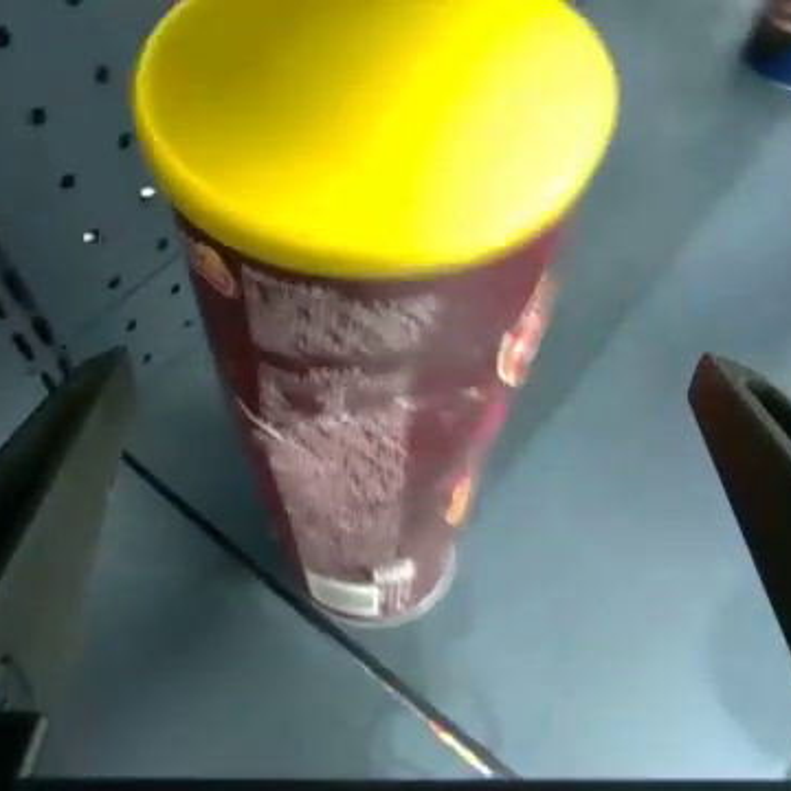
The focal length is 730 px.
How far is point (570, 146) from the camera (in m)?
0.103
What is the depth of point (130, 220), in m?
0.274
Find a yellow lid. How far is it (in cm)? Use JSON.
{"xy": [376, 132], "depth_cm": 10.5}
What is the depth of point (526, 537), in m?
0.288
